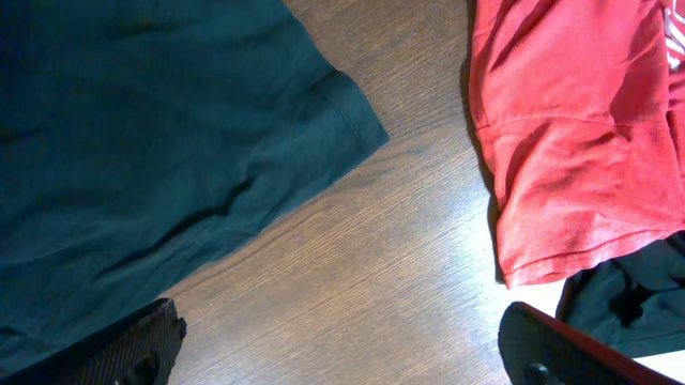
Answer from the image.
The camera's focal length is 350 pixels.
Operator: For this image, determine the depth of the point at (110, 336). Give it in meters.
Robot: 0.069
Operator: Measure the point at (20, 48) to the point at (29, 107), straight line. Give it in meters.
Robot: 0.048
Operator: what depth is the point at (410, 303) at
Give it in meters.
Robot: 0.320
Operator: what is distance of the point at (20, 48) to the camera
Give it in meters.
Robot: 0.288
Operator: How far back from the lens is the point at (292, 24)? Give it in meters.
Robot: 0.286
Operator: Is the separation between the point at (542, 239) and the camera under 0.23m?
Robot: no
Operator: Does the point at (29, 107) fall at a range of less than 0.53m from the camera?
Robot: yes
